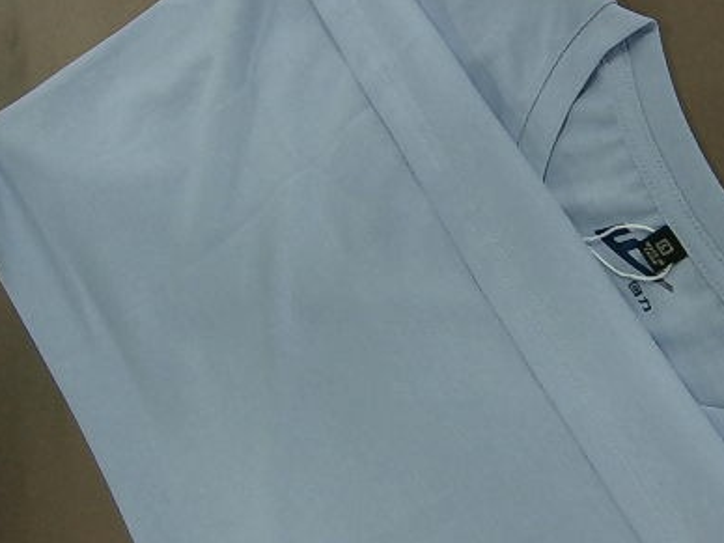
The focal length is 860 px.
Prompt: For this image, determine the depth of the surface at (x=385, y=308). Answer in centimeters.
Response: 40.5 centimeters

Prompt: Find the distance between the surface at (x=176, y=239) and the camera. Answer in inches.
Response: 18.7 inches

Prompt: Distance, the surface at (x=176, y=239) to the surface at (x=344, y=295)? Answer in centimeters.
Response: 11.3 centimeters

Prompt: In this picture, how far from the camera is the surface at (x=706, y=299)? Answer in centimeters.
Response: 33.1 centimeters

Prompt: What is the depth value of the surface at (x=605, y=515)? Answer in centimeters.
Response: 34.9 centimeters

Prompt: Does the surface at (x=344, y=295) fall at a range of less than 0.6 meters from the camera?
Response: Yes

